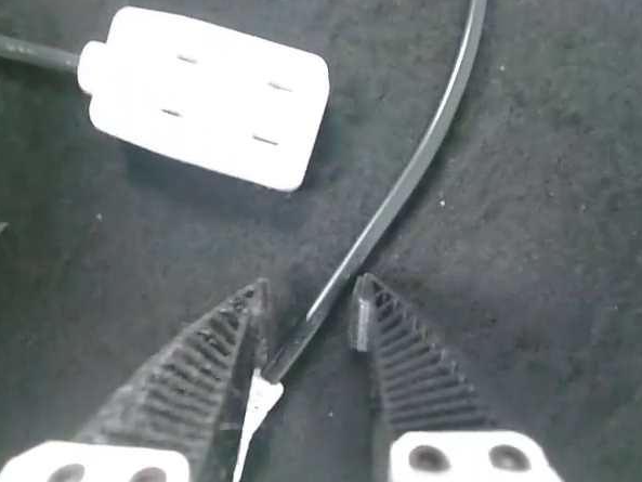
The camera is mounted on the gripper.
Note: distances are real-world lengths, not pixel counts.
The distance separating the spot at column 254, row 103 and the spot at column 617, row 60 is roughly 0.090 metres.
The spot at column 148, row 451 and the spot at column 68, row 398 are 0.070 metres apart.
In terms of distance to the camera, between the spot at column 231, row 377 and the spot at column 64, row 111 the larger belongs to the spot at column 64, row 111.
